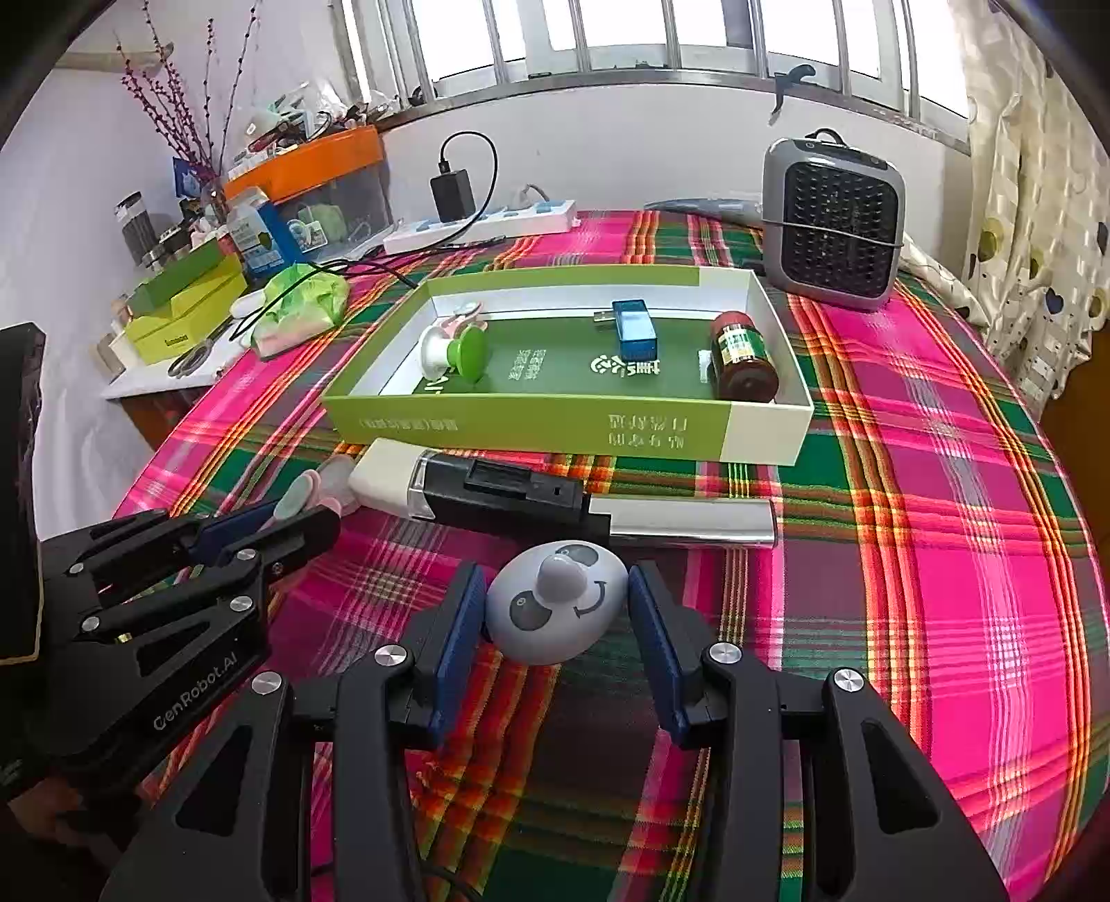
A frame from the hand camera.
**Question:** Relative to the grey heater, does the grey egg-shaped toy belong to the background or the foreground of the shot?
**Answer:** the foreground

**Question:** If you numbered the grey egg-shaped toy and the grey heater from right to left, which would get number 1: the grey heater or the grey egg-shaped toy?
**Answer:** the grey heater

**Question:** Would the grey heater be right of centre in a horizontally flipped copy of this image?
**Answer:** no

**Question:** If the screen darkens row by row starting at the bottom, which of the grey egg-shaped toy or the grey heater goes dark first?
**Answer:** the grey egg-shaped toy

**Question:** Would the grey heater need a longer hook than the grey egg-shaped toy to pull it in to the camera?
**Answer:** yes

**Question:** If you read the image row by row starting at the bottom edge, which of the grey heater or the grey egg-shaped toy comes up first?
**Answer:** the grey egg-shaped toy

